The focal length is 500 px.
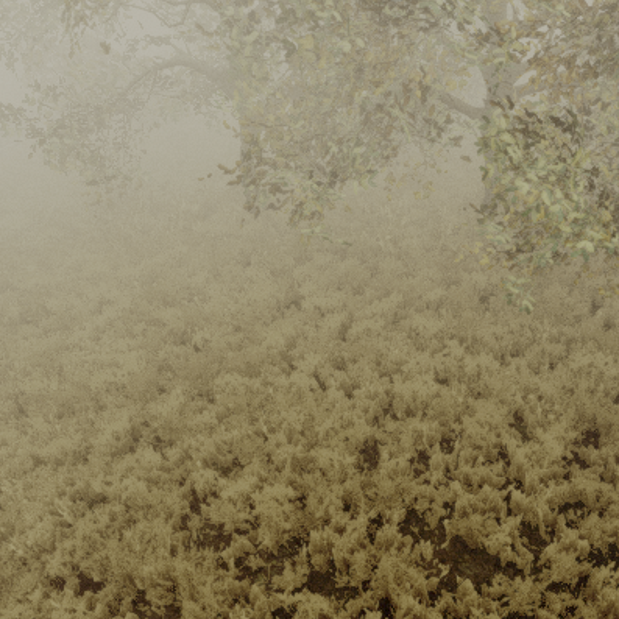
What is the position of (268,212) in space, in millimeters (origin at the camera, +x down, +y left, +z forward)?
(-2789, 1109, 15005)

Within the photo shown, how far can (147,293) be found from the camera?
1066cm

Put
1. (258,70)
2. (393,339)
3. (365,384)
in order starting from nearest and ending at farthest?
(365,384), (393,339), (258,70)

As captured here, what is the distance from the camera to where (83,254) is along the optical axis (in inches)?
522

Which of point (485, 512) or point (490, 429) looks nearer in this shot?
point (485, 512)

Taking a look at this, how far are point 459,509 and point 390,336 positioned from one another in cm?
365

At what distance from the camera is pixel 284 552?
578cm

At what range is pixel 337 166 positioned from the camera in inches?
419

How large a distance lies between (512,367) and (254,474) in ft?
13.9

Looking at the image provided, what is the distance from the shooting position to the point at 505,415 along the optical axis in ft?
22.8

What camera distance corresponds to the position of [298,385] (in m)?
8.22

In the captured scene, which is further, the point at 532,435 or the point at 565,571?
the point at 532,435

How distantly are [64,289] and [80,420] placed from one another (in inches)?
196

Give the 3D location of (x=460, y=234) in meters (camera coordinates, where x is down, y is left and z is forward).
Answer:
(-1.71, -3.55, 11.43)

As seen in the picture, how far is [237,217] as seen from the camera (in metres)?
14.6

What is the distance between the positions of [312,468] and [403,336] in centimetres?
313

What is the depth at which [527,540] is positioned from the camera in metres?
4.97

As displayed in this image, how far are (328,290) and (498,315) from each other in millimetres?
3439

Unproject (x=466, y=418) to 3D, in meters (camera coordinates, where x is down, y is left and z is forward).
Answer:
(1.48, -2.14, 6.48)

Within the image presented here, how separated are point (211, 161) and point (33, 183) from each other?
268 inches

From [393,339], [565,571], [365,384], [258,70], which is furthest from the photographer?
[258,70]

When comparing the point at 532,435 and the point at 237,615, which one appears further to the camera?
the point at 532,435

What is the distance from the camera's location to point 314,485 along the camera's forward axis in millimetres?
5907
